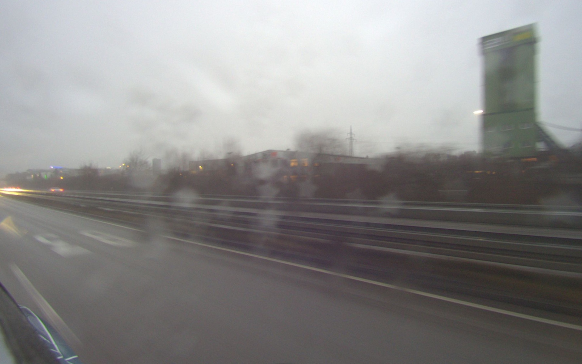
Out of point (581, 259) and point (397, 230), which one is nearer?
point (581, 259)

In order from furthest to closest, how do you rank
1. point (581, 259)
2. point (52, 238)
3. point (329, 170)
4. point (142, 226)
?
point (329, 170)
point (142, 226)
point (52, 238)
point (581, 259)

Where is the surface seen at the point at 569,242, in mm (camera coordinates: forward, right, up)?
(4485, 4197, -890)

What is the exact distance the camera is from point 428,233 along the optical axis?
5.70 meters

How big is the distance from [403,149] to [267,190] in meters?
12.3

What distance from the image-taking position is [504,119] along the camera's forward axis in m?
51.0

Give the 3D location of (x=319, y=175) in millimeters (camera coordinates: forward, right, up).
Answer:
(28349, 3108, 497)

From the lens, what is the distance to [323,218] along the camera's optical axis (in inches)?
279

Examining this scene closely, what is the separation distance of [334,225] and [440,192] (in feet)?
44.9

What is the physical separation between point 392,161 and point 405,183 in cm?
436

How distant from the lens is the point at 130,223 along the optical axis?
1286 cm

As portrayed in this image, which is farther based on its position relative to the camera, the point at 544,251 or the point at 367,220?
the point at 367,220

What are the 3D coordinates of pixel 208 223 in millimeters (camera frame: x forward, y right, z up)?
(9448, -2443, -1289)

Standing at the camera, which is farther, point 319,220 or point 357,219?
point 319,220

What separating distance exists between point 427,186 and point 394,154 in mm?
4320

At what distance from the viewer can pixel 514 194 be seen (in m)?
16.2

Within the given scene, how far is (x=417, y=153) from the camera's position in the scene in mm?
21727

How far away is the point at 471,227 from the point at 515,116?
5798cm

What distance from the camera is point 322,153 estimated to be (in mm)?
27509

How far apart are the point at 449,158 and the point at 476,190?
281 cm

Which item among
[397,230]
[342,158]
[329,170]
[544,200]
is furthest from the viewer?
[342,158]

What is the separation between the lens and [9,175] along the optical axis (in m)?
3.61

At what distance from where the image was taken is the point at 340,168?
27.2 m
